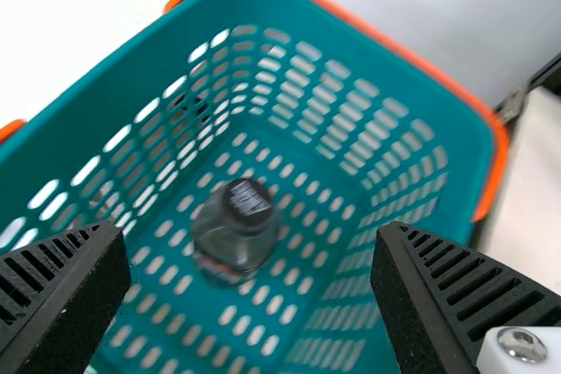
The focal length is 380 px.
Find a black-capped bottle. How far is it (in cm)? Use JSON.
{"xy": [235, 238], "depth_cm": 27.4}
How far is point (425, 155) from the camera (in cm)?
36.6
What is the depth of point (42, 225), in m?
0.26
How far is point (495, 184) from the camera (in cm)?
27.0
